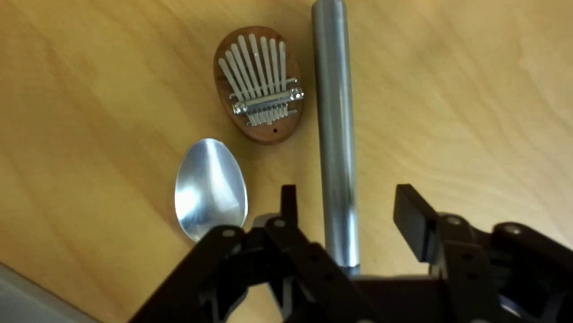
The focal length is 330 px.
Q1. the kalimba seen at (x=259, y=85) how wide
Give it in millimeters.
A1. approximately 50 mm

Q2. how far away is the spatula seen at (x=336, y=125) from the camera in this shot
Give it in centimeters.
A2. approximately 18.0 cm

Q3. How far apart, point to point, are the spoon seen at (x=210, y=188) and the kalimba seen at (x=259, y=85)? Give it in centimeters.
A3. approximately 6.7 cm

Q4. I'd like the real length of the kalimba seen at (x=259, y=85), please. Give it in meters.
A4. approximately 0.071 m

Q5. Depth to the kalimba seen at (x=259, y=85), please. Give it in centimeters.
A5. approximately 19.6 cm

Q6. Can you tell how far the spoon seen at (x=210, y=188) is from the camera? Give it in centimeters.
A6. approximately 19.1 cm

